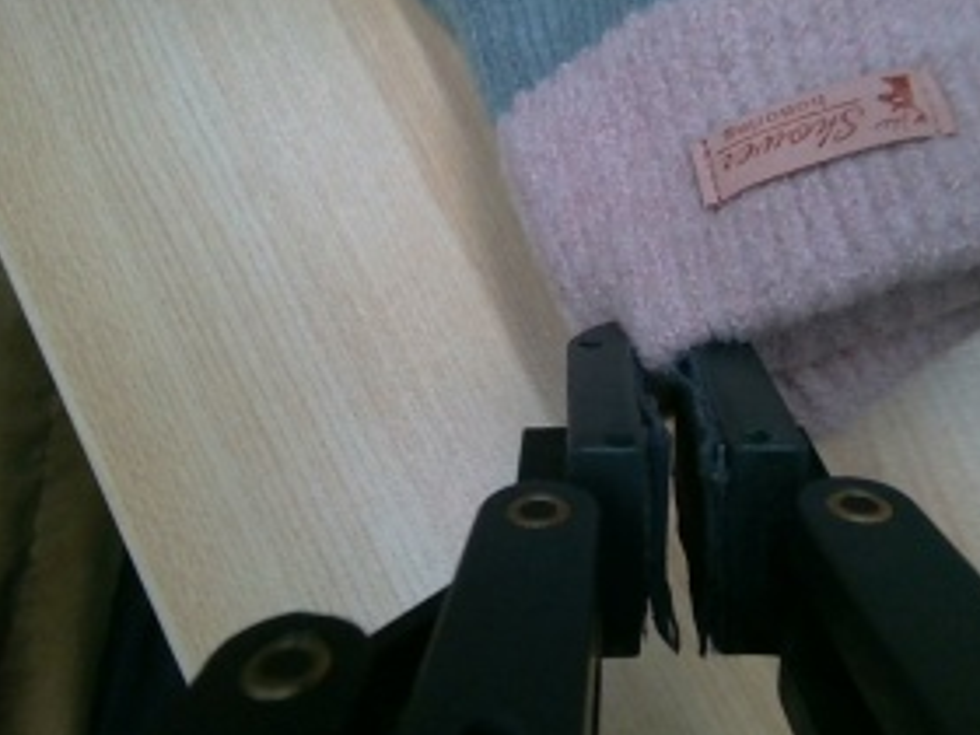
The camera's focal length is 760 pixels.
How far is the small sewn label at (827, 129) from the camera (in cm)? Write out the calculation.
Real span ≈ 3.2 cm
Edges: (698, 171), (938, 95)
Span in pixels = √((938 - 698)² + (171 - 95)²) = 252 px
Distance = focal length × real span / span in pixels = 760 × 3.2 / 252 = 9.7 cm
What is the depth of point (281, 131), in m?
0.145
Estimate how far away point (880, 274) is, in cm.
9.7
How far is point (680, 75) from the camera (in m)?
0.107
